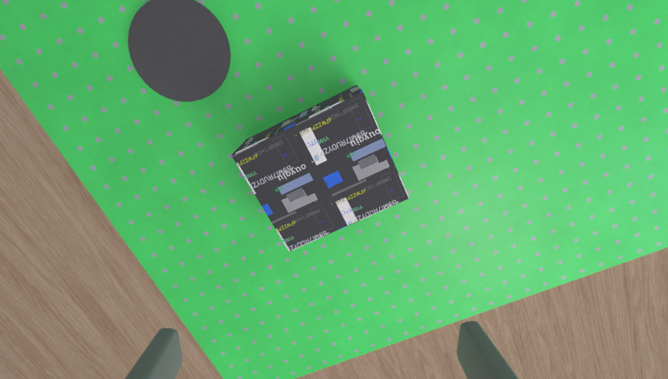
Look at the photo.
<question>how far apart the box at x=321, y=169 and the coaster at x=179, y=48</question>
<answer>18.1 cm</answer>
<question>How far back from the lens is the coaster at x=179, y=48?</question>
<answer>34.8 cm</answer>
<question>Need depth of the box at x=321, y=169 from the camera.</question>
<answer>32.9 cm</answer>
<question>For the surface at x=596, y=15 and the surface at x=627, y=256, which is farther from the camera?</question>
<answer>the surface at x=627, y=256</answer>
<question>If I'm looking through this camera, how far away is the surface at x=626, y=357?</question>
<answer>148.1 cm</answer>
<question>I want to know how far the surface at x=411, y=311 is from the camera.</question>
<answer>46.6 cm</answer>
<question>Which is nearest the camera out of the surface at x=386, y=339 and the surface at x=627, y=148?</question>
<answer>the surface at x=627, y=148</answer>
